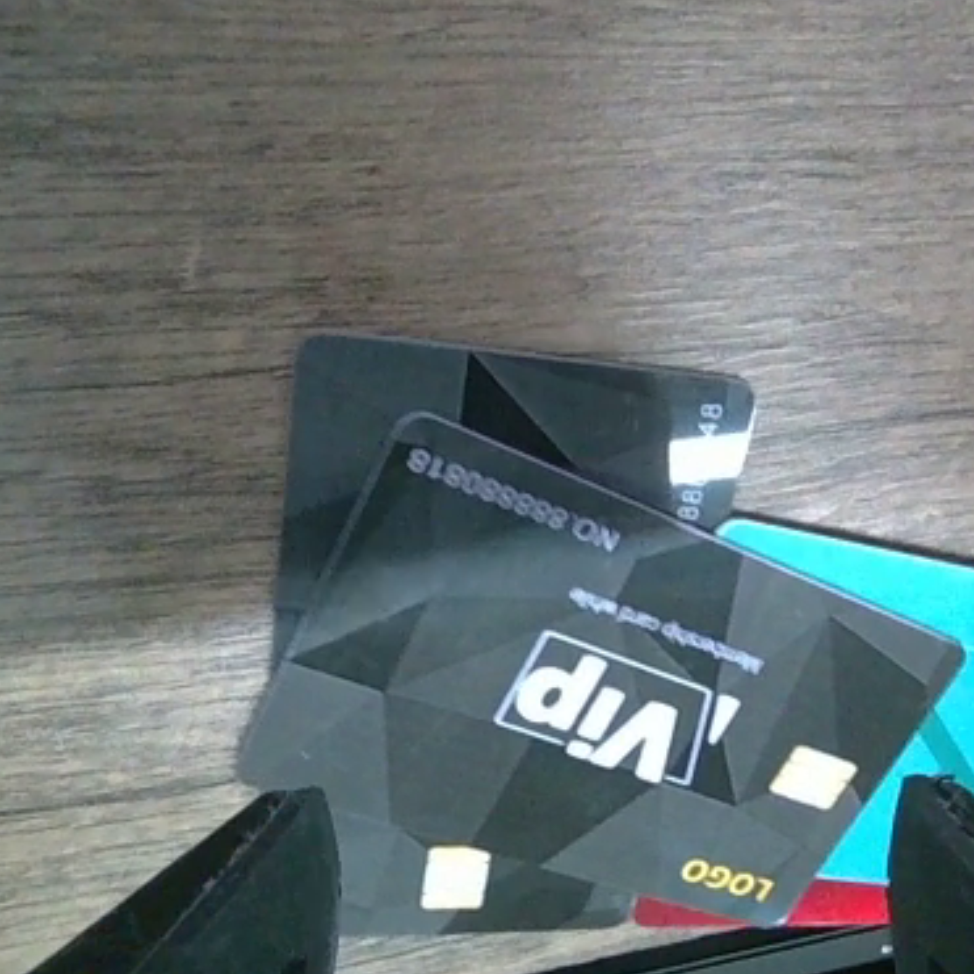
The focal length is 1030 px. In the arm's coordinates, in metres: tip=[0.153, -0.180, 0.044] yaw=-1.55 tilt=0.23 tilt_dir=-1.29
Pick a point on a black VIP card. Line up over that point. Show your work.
Black VIP card: at (542, 673)
Spot straight below the gripper: (544, 633)
Gap right in the picture ≈ 0.000 m
Gap up in the picture ≈ -0.006 m
Picture right, in the arm's axes = (cos(yaw), sin(yaw)) = (cos(-1.55), sin(-1.55)) = (0.021, -1.000)
Picture up, in the arm's axes = (-sin(yaw), cos(yaw)) = (1.000, 0.021)
Move = gap right × picture right + gap up × picture up = 0.000 × (0.021, -1.000) + (-0.006) × (1.000, 0.021) = (-0.006, 0.000) m
Goal = tip + move = (0.153, -0.180) + (-0.006, 0.000) = (0.147, -0.180) m
Length of the move = √((-0.006)² + 0.000²) = 0.006 m
Lined up to begin with (within 0.02 m)? 0.006 < 0.02, so yes
